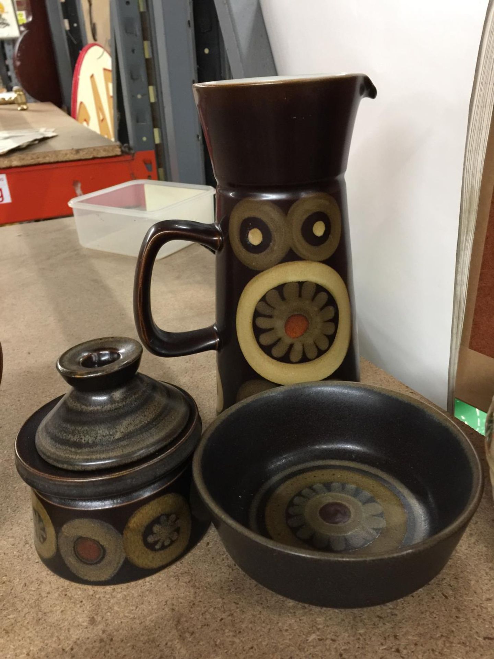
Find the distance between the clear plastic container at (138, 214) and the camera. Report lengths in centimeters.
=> That's 110.1 centimeters.
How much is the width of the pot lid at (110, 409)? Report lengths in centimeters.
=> roughly 8.5 centimeters
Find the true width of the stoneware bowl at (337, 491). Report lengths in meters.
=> Close to 0.170 meters.
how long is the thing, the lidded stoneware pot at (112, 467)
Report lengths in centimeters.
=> Somewhere around 14.1 centimeters.
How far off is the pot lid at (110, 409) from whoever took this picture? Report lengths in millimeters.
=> About 506 millimeters from the camera.
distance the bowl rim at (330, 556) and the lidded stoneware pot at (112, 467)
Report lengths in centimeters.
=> About 13.6 centimeters.
